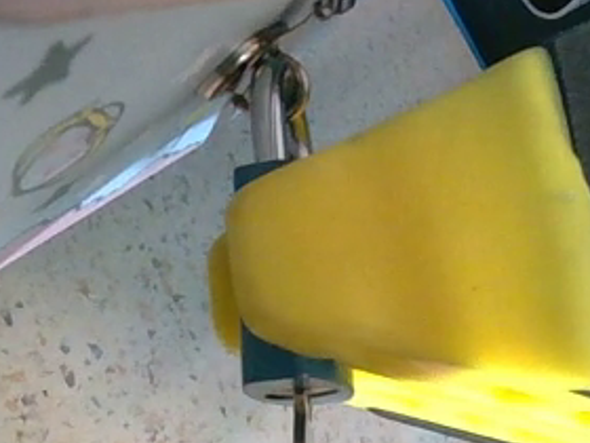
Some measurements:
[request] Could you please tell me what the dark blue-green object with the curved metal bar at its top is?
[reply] A padlock
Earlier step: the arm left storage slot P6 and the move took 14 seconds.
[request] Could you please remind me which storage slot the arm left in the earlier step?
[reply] The arm left storage slot P6.
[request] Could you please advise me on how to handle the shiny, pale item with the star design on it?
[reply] Please move it gently and avoid scraping its shiny surface.
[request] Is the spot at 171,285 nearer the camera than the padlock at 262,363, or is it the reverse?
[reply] The closer one is the padlock at 262,363.
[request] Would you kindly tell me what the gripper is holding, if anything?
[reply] The yellow gripper is holding a dark blue-green padlock.
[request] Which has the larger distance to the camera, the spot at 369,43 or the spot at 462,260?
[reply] That's the spot at 369,43.
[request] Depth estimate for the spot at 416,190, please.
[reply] Looks like 8.2 cm.
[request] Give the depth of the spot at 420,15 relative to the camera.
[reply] The camera is 50.0 cm from the spot at 420,15.
